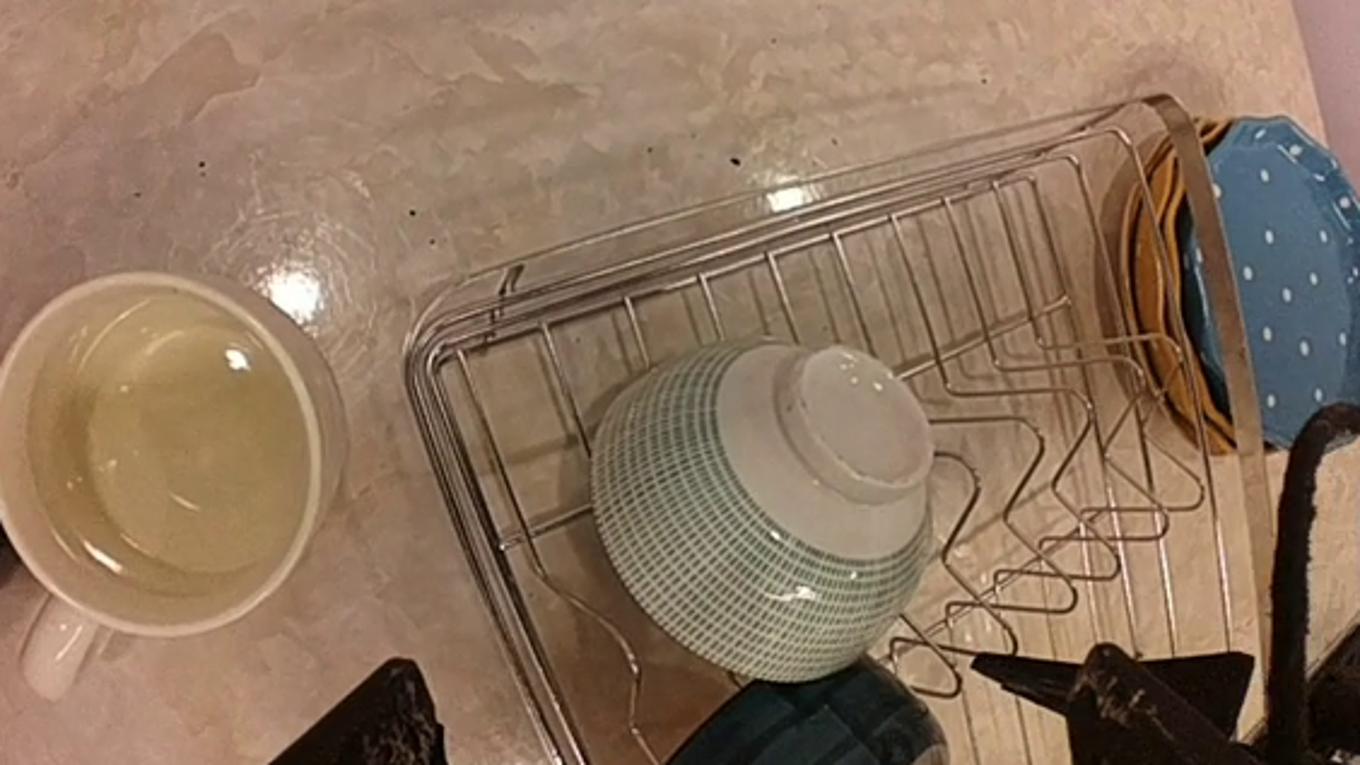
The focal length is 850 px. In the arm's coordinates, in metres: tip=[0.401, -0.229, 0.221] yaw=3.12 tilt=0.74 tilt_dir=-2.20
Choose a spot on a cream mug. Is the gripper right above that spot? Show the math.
Cream mug: at (167, 423)
Going straight down, the gripper lands at: (470, 506)
Gap right in the picture ≈ -0.105 m
Gap up in the picture ≈ 0.027 m
Picture right, in the arm's axes = (cos(yaw), sin(yaw)) = (cos(3.12), sin(3.12)) = (-1.000, 0.022)
Picture up, in the arm's axes = (-sin(yaw), cos(yaw)) = (-0.022, -1.000)
Move = gap right × picture right + gap up × picture up = -0.105 × (-1.000, 0.022) + 0.027 × (-0.022, -1.000) = (0.104, -0.029) m
New position = tip + move = (0.401, -0.229) + (0.104, -0.029) = (0.505, -0.258) m
Distance to move = √(0.104² + (-0.029)²) = 0.108 m
Lined up (within 0.02 m)? 0.108 ≥ 0.02, so no
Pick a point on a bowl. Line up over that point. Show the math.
Bowl: at (763, 520)
Going straight down, the gripper lands at: (470, 506)
Gap right in the picture ≈ 0.057 m
Gap up in the picture ≈ 0.005 m
Picture right, in the arm's axes = (cos(yaw), sin(yaw)) = (cos(3.12), sin(3.12)) = (-1.000, 0.022)
Picture up, in the arm's axes = (-sin(yaw), cos(yaw)) = (-0.022, -1.000)
Move = gap right × picture right + gap up × picture up = 0.057 × (-1.000, 0.022) + 0.005 × (-0.022, -1.000) = (-0.057, -0.004) m
New position = tip + move = (0.401, -0.229) + (-0.057, -0.004) = (0.344, -0.233) m
Distance to move = √((-0.057)² + (-0.004)²) = 0.057 m
Lined up before the move (within 0.02 m)? 0.057 ≥ 0.02, so no
